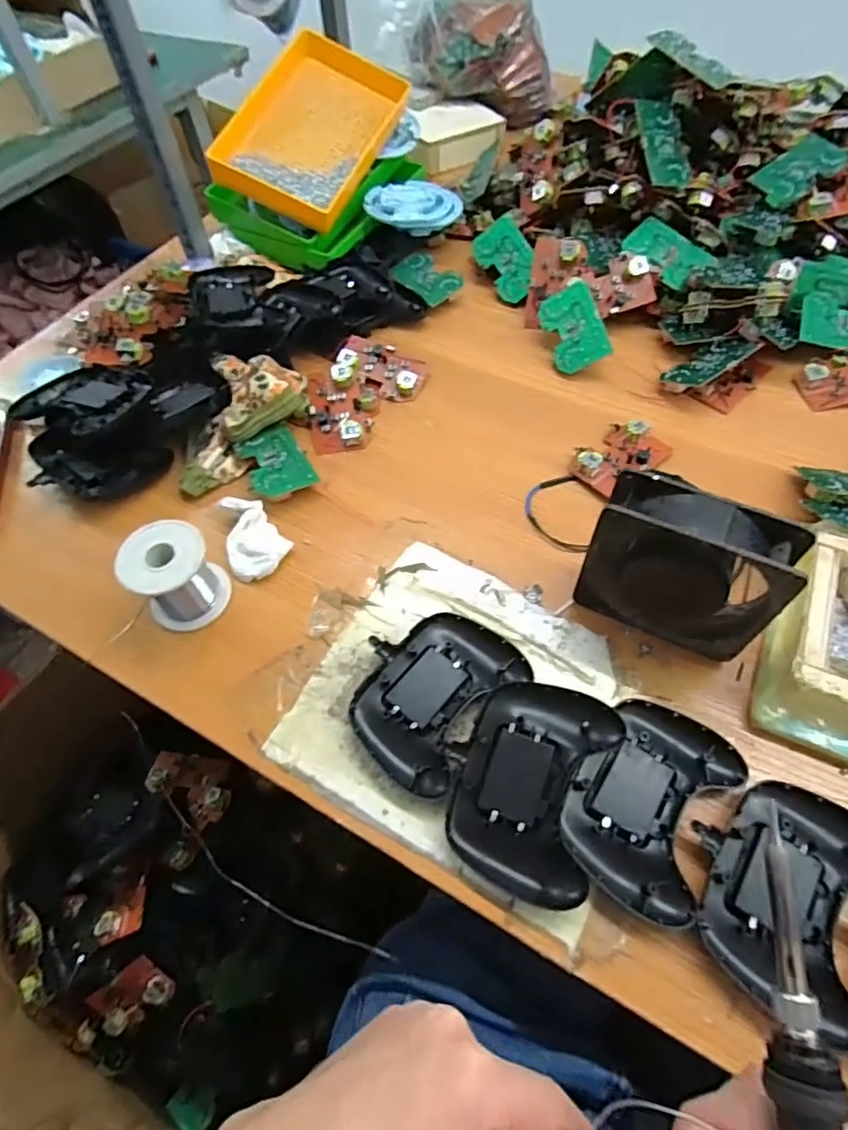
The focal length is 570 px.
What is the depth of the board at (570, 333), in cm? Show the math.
Endpoints: (557, 292), (587, 368)
Actual size: about 8.6 cm
Size in pixels = sqrt((587 - 557)^2 + (368 - 292)^2) = 82 px
Depth = focal length * actual size / size in pixels = 570 * 8.6 / 82 = 59.8 cm
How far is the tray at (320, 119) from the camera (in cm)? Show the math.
Endpoints: (351, 50), (258, 204)
Actual size: about 21.5 cm
Size in pixels = sqrt((351 - 258)^2 + (204 - 50)^2) = 180 px
Depth = focal length * actual size / size in pixels = 570 * 21.5 / 180 = 68.1 cm
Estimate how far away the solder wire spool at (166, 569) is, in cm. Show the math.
Endpoints: (134, 531), (218, 618)
Actual size: about 9.2 cm
Size in pixels = sqrt((218 - 134)^2 + (618 - 531)^2) = 121 px
Depth = focal length * actual size / size in pixels = 570 * 9.2 / 121 = 43.3 cm
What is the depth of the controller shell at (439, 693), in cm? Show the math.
Endpoints: (489, 629), (383, 771)
Actual size: about 12.6 cm
Size in pixels = sqrt((489 - 383)^2 + (771 - 629)^2) = 177 px
Depth = focal length * actual size / size in pixels = 570 * 12.6 / 177 = 40.6 cm
